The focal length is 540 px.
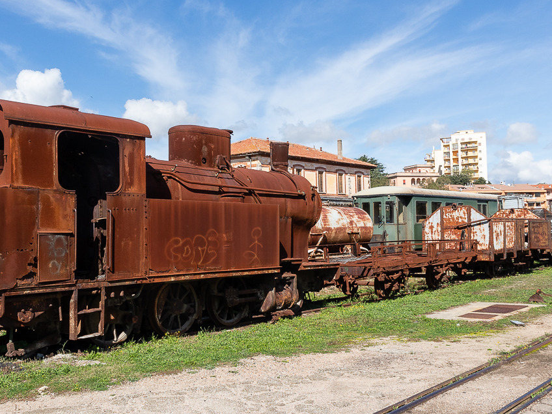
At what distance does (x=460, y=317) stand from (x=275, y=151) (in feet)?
16.7

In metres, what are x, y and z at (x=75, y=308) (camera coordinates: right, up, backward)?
(-2.59, -1.32, -6.91)

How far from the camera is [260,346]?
8003 mm

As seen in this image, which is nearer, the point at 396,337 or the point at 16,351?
the point at 16,351

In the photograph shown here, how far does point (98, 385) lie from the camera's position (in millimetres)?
5989

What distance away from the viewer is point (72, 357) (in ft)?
23.4

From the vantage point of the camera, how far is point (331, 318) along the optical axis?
10493 millimetres

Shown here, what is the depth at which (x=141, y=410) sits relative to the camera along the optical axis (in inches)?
205

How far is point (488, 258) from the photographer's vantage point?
56.7 ft

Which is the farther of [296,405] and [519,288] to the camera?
[519,288]

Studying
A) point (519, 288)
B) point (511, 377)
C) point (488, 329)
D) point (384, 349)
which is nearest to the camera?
point (511, 377)

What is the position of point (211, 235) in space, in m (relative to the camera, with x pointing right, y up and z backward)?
(-1.03, -0.47, -8.63)

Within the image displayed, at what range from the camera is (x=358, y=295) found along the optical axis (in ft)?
45.9

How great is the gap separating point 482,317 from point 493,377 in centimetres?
458

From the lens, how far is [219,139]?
10092 millimetres

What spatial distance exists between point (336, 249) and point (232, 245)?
6.17m

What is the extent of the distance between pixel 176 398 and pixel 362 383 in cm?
212

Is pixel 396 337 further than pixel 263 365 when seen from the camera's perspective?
Yes

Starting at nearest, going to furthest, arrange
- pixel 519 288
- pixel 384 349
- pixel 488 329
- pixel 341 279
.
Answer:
1. pixel 384 349
2. pixel 488 329
3. pixel 341 279
4. pixel 519 288

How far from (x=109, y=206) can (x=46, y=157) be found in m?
1.06

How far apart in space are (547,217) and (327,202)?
29.2ft

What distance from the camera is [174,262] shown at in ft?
26.3

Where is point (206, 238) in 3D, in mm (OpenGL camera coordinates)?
(-1115, -503, -8524)
